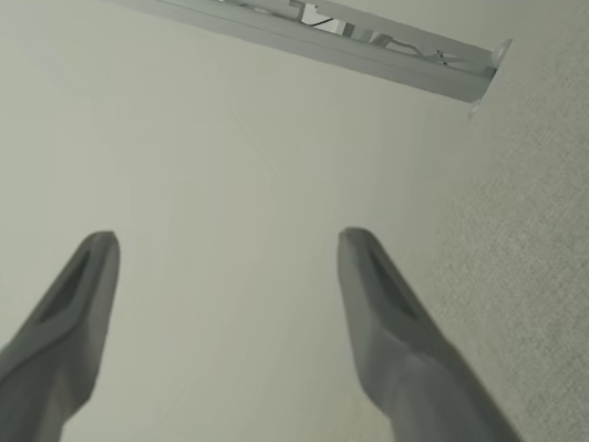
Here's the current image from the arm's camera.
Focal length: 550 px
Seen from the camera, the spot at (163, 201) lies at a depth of 0.740 m.
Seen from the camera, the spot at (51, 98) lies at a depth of 0.638 m.
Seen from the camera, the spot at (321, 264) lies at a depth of 0.815 m.
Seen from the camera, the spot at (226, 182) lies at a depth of 0.727 m.
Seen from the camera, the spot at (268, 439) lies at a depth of 1.053 m.
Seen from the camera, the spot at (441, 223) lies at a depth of 0.426 m.
